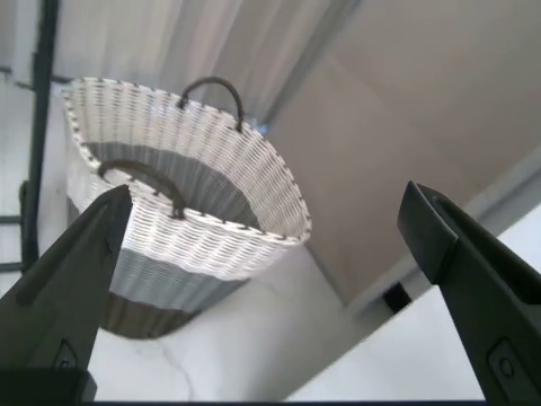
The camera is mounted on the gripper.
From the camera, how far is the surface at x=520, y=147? The distance from the camera to the surface at x=520, y=147 comes out to 94.9 cm.
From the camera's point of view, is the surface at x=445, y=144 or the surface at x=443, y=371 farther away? Depth comparison of the surface at x=443, y=371 and the surface at x=445, y=144: the farther is the surface at x=445, y=144.
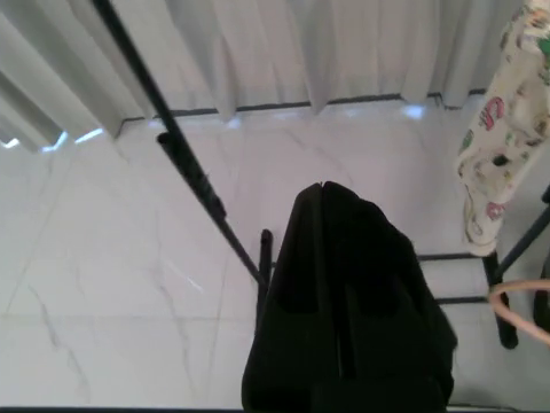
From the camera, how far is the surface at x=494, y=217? The distance from the camera to the surface at x=494, y=217 comes out to 49.8 cm.
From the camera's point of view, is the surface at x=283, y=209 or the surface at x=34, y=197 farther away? Depth comparison of the surface at x=34, y=197 and the surface at x=283, y=209: the farther is the surface at x=34, y=197.
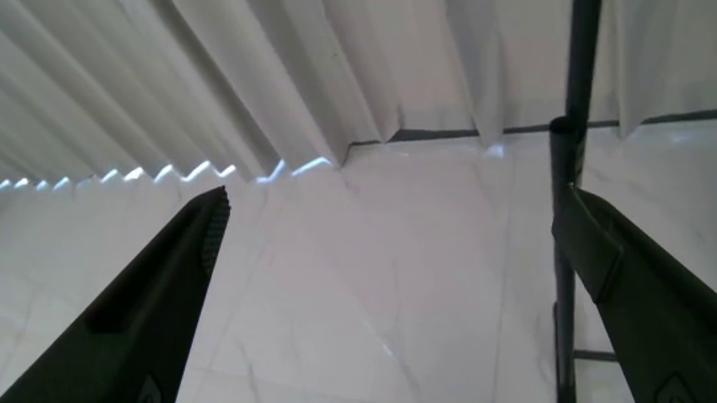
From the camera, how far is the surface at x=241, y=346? The distance from the camera to the surface at x=241, y=346 comes out to 124.6 cm.
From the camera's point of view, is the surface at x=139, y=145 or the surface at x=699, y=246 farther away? Depth comparison of the surface at x=699, y=246 and the surface at x=139, y=145: the farther is the surface at x=139, y=145.
